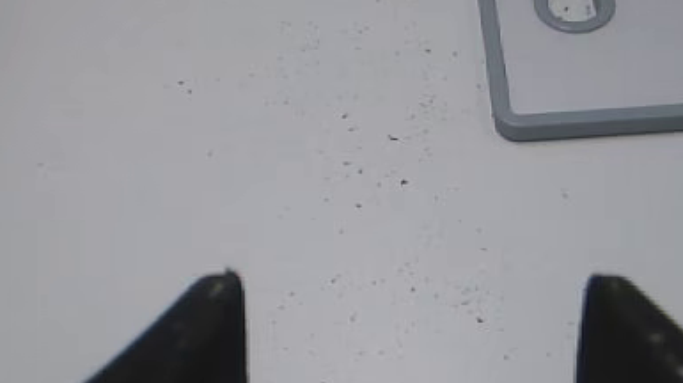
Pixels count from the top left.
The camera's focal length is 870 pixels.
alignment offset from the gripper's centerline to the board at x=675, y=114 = 0.122 meters right; 0.071 meters down
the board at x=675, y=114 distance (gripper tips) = 0.297 meters
